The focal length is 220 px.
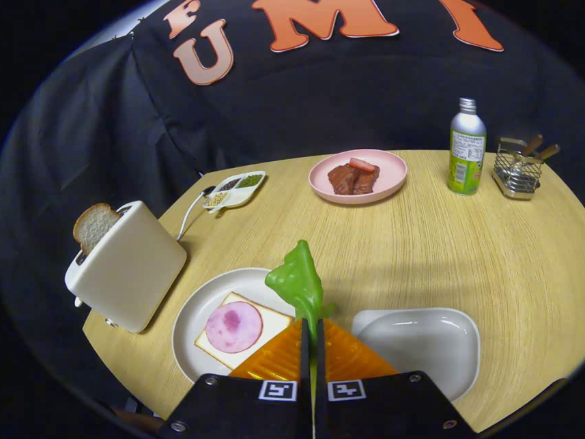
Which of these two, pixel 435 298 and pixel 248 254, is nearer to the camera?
pixel 435 298

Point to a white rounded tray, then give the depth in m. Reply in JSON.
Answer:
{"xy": [424, 341], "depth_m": 0.158}

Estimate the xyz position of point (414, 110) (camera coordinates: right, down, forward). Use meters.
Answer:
(0.316, -0.347, 0.473)

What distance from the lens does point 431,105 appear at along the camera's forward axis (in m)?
0.436

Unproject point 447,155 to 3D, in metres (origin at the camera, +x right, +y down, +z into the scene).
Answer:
(0.367, -0.186, 0.427)

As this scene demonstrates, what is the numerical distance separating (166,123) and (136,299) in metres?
0.994

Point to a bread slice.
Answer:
(93,226)

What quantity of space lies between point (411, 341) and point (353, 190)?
0.296m

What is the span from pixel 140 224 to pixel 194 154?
83.0cm

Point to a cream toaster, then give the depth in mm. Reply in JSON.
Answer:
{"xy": [130, 270], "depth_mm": 271}

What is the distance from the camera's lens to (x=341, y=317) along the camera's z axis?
222mm

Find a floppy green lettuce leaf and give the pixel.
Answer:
(300, 281)

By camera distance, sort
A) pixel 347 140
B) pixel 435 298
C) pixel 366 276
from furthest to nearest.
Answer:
pixel 347 140 > pixel 366 276 > pixel 435 298

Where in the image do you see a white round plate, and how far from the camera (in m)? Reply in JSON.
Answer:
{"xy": [192, 317], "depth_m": 0.257}

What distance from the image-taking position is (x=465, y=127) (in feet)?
0.728

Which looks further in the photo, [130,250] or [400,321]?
[130,250]

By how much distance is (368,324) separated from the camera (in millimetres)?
199

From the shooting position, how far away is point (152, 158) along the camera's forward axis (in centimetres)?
89.0

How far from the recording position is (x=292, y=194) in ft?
1.582

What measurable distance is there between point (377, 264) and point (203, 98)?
946 mm

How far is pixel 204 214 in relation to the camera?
0.543 meters

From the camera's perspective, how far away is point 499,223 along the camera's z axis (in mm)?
228

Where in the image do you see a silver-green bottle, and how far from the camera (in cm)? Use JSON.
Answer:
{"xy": [467, 148], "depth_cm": 23.9}
